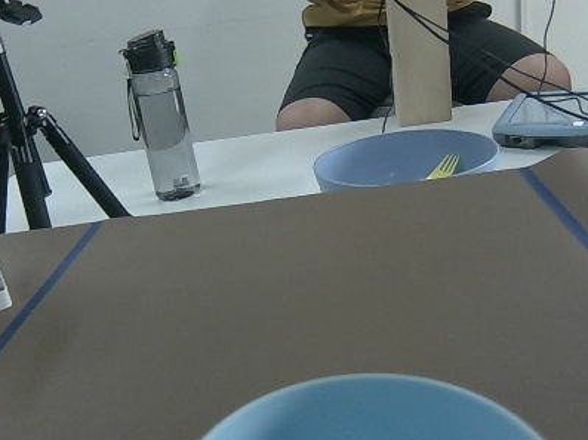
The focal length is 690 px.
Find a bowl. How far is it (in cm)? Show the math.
Location: (402, 156)
Endpoints: (315, 169), (497, 143)
Span in the image = √((497 - 315)² + (169 - 143)²) = 184 px
Real span ≈ 19.5 cm
Distance = focal length × real span / span in the image = 690 × 19.5 / 184 = 73.1 cm
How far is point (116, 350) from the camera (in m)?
0.429
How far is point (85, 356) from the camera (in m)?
0.429
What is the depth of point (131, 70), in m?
0.939
